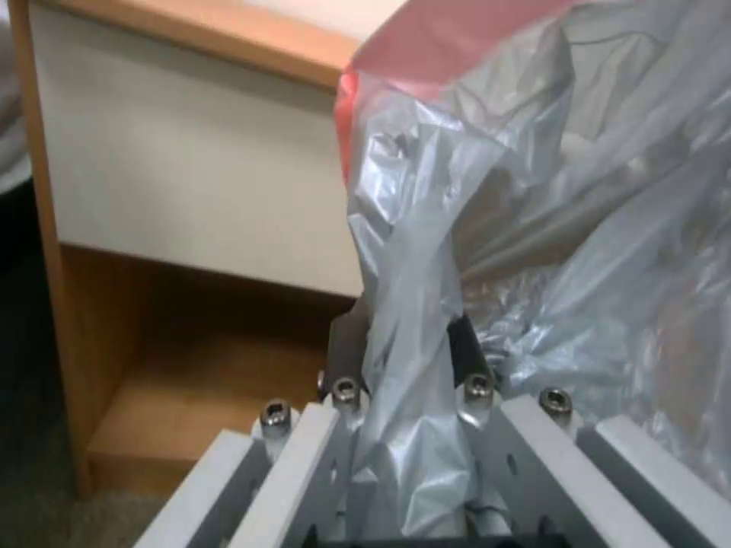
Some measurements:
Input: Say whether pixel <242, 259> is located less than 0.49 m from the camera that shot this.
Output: yes
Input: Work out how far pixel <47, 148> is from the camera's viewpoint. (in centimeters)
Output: 30.0 cm, roughly.
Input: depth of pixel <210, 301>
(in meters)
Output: The depth is 0.659 m.
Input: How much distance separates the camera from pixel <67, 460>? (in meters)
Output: 0.475 m, roughly.
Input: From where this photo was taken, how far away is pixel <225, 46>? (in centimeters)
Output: I'd say 27.7 cm.
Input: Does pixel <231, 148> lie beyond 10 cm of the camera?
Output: yes
